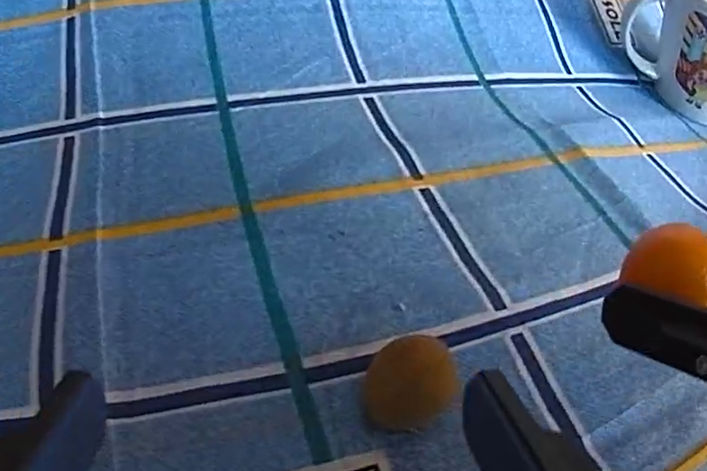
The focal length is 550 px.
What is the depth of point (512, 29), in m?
0.33
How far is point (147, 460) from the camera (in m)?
0.14
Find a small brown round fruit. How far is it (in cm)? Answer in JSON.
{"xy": [411, 382], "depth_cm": 14.3}
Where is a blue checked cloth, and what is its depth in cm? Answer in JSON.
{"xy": [190, 179], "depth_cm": 23.4}
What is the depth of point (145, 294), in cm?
18.6
